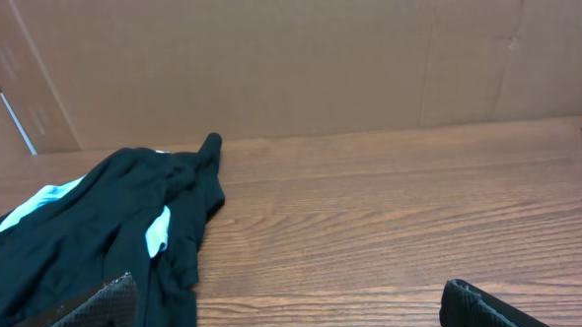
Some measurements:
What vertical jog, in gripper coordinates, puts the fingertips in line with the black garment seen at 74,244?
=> 0.126 m down
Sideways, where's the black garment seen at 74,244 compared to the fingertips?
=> 0.215 m to the left
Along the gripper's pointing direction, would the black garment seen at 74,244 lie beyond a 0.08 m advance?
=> yes
